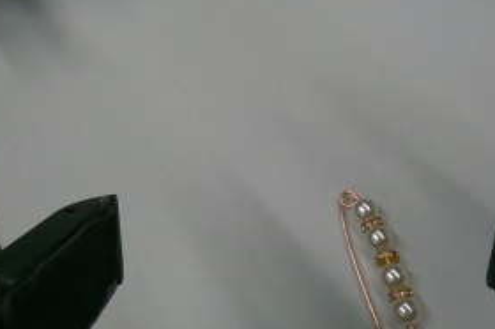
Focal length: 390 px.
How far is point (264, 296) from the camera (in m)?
0.17
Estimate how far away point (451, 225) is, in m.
0.16
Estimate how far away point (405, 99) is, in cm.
19.5
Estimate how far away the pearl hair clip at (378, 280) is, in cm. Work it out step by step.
Physical size ≈ 1.8 cm
Edges: (361, 286), (403, 272)
Size in pixels = √((403 - 361)² + (286 - 272)²) = 44 px
Distance from the camera = focal length · physical size / size in pixels = 390 · 1.8 / 44 = 16.0 cm
